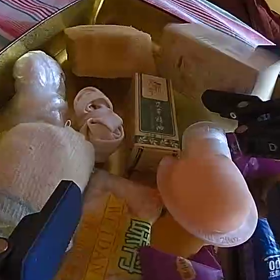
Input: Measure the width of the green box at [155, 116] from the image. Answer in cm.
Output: 3.2 centimeters
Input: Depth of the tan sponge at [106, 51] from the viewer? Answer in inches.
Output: 8.9 inches
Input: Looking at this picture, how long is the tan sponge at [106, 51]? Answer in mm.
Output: 70 millimeters
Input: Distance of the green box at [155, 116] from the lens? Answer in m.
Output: 0.211 meters
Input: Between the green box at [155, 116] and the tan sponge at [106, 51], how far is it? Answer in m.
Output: 0.063 meters
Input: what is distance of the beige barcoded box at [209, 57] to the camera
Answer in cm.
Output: 23.2 centimeters
